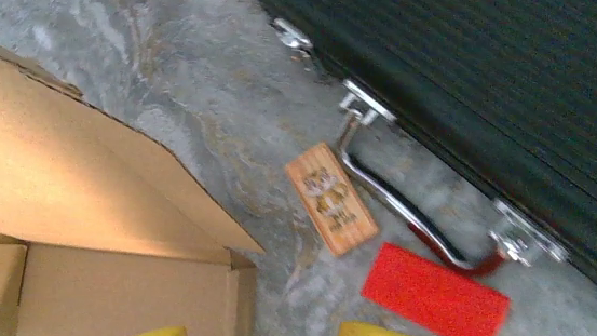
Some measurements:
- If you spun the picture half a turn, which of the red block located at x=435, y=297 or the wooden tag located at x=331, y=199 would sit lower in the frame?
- The wooden tag.
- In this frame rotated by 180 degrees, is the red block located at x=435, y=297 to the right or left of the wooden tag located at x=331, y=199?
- Left.
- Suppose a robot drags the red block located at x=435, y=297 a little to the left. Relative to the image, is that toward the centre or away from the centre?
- Toward the centre.
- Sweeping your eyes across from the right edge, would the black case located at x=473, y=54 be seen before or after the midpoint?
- Before.
